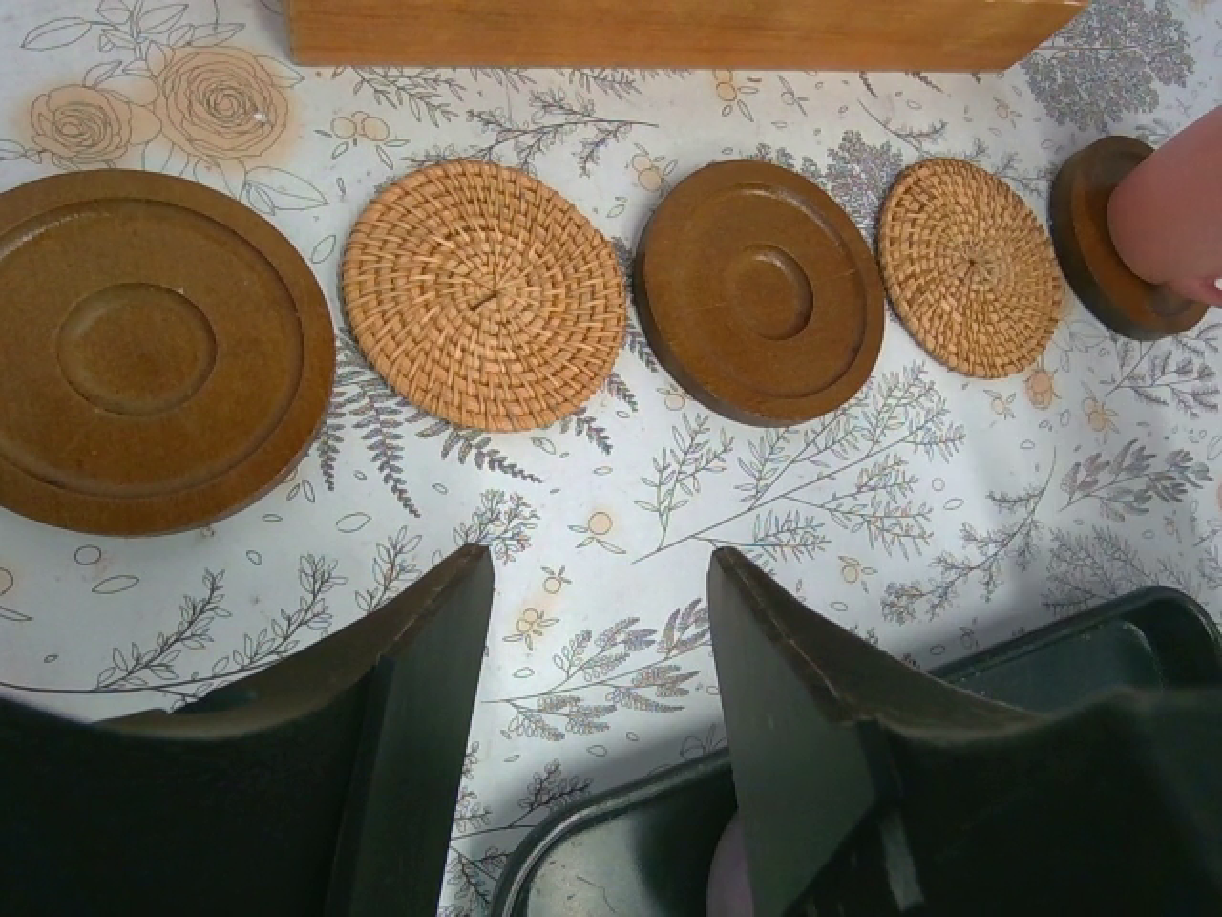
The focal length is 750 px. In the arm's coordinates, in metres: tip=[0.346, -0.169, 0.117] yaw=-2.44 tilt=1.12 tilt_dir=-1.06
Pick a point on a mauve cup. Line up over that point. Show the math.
Mauve cup: pixel (1165, 211)
Going straight down, the gripper lands at: (488, 587)
Gap right in the picture ≈ 0.302 m
Gap up in the picture ≈ 0.174 m
Picture right, in the arm's axes = (cos(yaw), sin(yaw)) = (cos(-2.44), sin(-2.44)) = (-0.764, -0.645)
Picture up, in the arm's axes = (-sin(yaw), cos(yaw)) = (0.645, -0.764)
Move = gap right * picture right + gap up * picture up = 0.302 * (-0.764, -0.645) + 0.174 * (0.645, -0.764) = (-0.118, -0.328) m
Target = tip + move = (0.346, -0.169) + (-0.118, -0.328) = (0.228, -0.497) m
Distance to move = sqrt((-0.118)^2 + (-0.328)^2) = 0.349 m
Lined up to begin with (within 0.02 m)? 0.349 >= 0.02, so no
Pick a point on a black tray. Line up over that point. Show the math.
Black tray: pixel (631, 851)
Going straight down, the gripper lands at: (488, 587)
Gap right in the picture ≈ 0.050 m
Gap up in the picture ≈ -0.086 m
Picture right, in the arm's axes = (cos(yaw), sin(yaw)) = (cos(-2.44), sin(-2.44)) = (-0.764, -0.645)
Picture up, in the arm's axes = (-sin(yaw), cos(yaw)) = (0.645, -0.764)
Move = gap right * picture right + gap up * picture up = 0.050 * (-0.764, -0.645) + (-0.086) * (0.645, -0.764) = (-0.094, 0.033) m
Target = tip + move = (0.346, -0.169) + (-0.094, 0.033) = (0.252, -0.136) m
Distance to move = sqrt((-0.094)^2 + 0.033^2) = 0.100 m
Lined up to begin with (within 0.02 m)? 0.100 >= 0.02, so no
